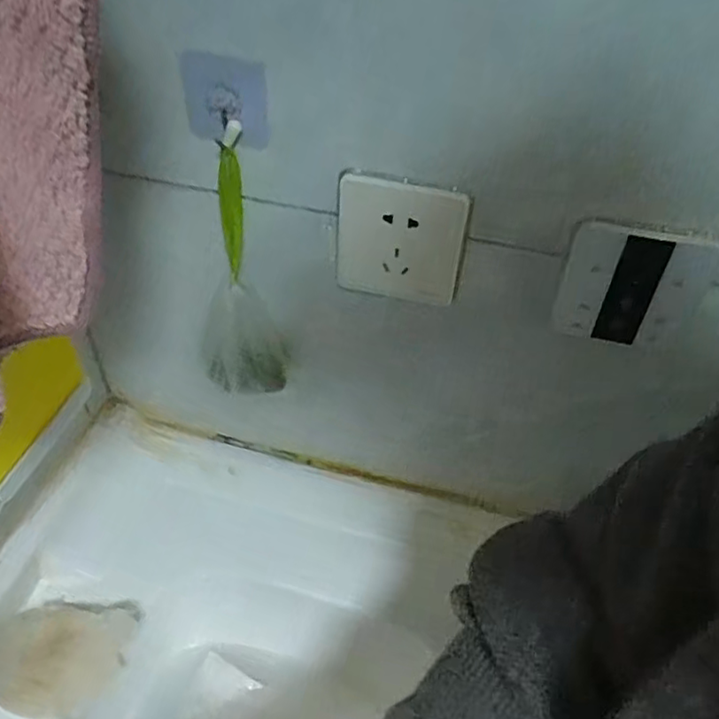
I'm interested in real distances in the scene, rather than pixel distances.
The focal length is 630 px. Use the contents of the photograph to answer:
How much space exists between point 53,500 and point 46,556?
0.051 m

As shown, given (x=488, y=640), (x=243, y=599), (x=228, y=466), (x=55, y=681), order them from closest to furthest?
(x=488, y=640)
(x=55, y=681)
(x=243, y=599)
(x=228, y=466)

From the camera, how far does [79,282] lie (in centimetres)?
30.1

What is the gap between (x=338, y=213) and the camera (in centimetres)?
44.0

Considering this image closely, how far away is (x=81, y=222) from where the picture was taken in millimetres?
277

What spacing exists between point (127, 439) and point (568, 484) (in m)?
0.448

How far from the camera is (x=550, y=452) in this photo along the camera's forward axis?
0.569m

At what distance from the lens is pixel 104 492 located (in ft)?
2.054

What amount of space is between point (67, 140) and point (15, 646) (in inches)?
17.06

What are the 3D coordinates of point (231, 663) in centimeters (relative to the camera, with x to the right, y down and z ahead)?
(-12.3, 29.2, 60.7)

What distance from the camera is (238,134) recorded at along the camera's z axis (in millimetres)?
413

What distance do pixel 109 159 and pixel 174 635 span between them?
0.436m

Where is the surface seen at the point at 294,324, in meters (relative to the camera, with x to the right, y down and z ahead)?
(-0.055, -0.029, 0.531)

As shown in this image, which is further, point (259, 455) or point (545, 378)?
point (259, 455)

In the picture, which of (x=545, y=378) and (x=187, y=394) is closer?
(x=545, y=378)

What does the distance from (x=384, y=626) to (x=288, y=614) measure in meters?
0.096

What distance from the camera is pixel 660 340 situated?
0.437m

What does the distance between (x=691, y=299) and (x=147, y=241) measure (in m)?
0.408

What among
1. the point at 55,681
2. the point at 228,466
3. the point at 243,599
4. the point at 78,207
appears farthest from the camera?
the point at 228,466

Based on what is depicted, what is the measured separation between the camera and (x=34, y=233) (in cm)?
27.3

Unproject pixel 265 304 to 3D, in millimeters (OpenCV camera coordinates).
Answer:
(-77, -45, 518)

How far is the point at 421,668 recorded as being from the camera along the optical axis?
1.831 feet
